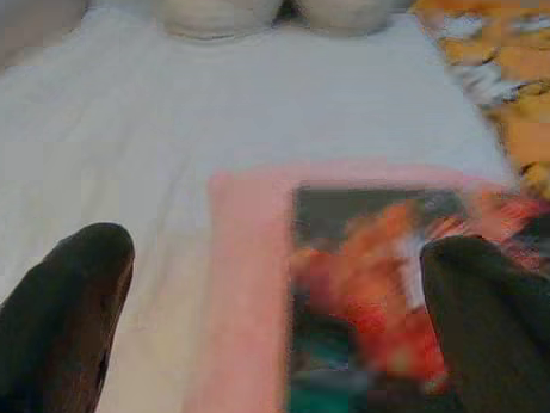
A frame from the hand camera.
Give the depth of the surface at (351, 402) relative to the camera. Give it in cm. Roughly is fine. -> Maybe 19 centimeters.
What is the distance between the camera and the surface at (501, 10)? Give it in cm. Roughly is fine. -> Close to 94 centimeters.
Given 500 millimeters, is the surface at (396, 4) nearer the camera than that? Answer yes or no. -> No.
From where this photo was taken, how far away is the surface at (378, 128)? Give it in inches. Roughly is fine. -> It's about 25 inches away.
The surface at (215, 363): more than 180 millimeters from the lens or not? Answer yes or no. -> Yes.
